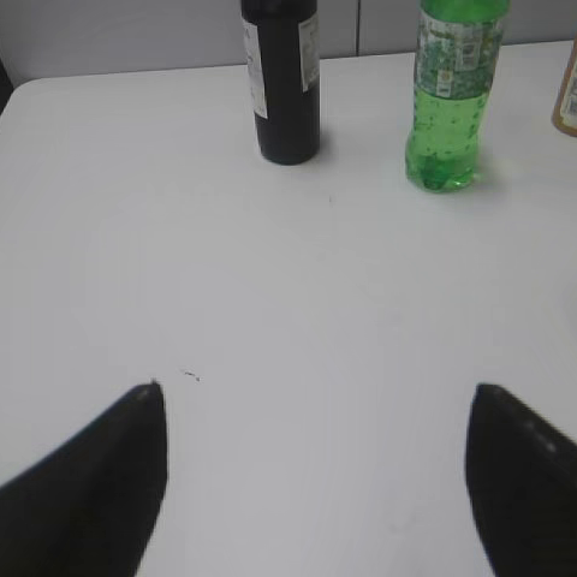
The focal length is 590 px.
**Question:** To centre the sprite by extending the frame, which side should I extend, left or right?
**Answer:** Right.

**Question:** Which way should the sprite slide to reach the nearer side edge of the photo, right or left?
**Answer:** Right.

